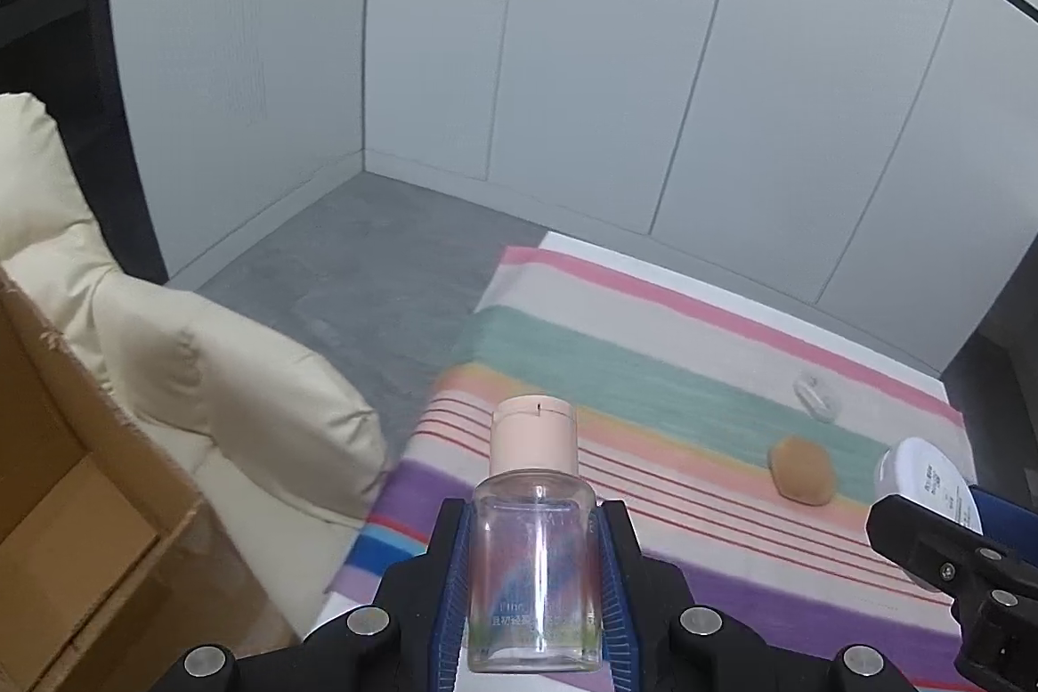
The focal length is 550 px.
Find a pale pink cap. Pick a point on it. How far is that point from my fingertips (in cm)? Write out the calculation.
Where the fingertips would meet: pixel (526, 520), depth: about 13.1 cm
Pale pink cap: pixel (533, 430), depth: about 12.0 cm
Forward = object depth - fingertip depth = 12.0 - 13.1 = -1.1 cm
Right of the fingertips: about 0.2 cm
Down from the fingertips: about -2.3 cm
Total distance = sqrt(forward^2 + right^2 + down^2) = sqrt((-1.1)^2 + 0.2^2 + (-2.3)^2) = 2.6 cm
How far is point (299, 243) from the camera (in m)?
1.303
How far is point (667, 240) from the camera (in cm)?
135.2
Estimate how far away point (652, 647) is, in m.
0.074
